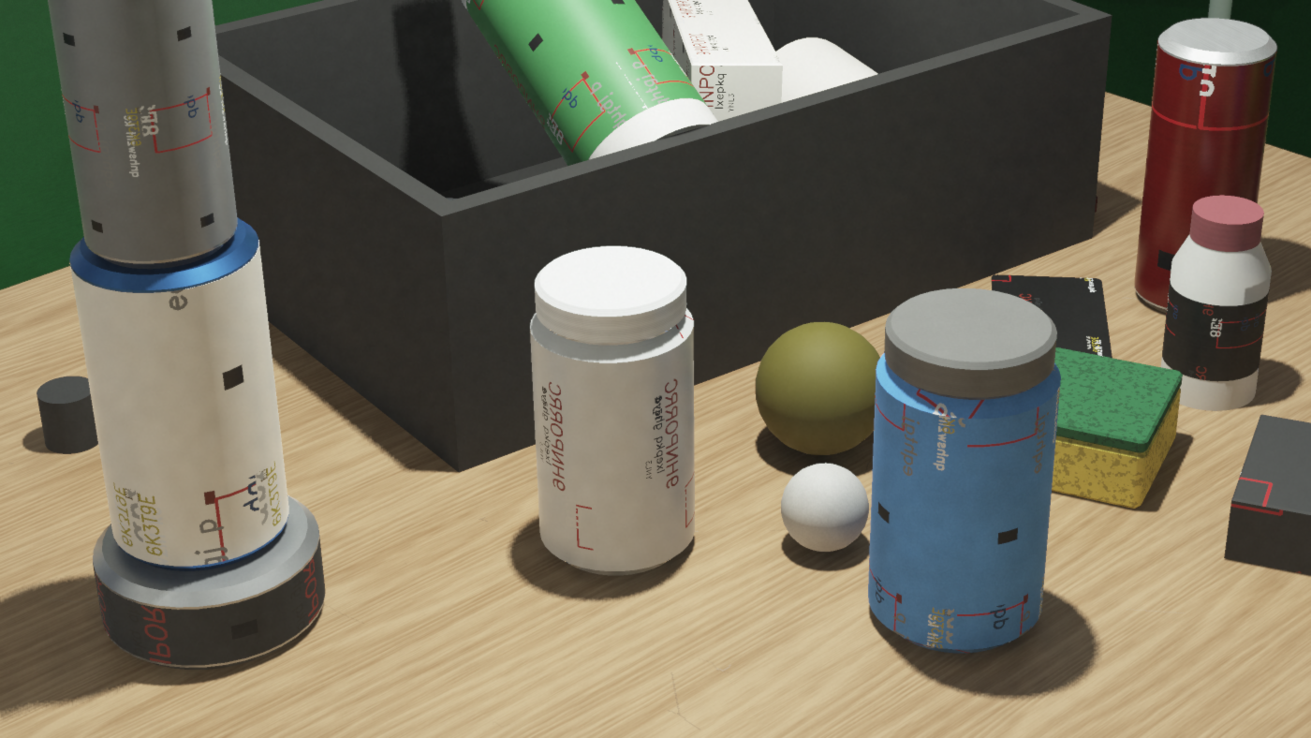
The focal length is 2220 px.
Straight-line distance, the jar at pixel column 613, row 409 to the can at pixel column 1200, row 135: 342 mm.
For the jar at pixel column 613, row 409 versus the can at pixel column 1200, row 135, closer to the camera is the jar.
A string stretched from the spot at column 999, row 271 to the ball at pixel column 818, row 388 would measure 221 mm.
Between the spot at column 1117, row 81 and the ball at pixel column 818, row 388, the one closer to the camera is the ball at pixel column 818, row 388.
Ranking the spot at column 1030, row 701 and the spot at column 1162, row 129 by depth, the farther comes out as the spot at column 1162, row 129.
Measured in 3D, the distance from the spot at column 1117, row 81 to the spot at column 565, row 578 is 2683 mm.
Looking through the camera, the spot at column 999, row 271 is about 1104 mm away.
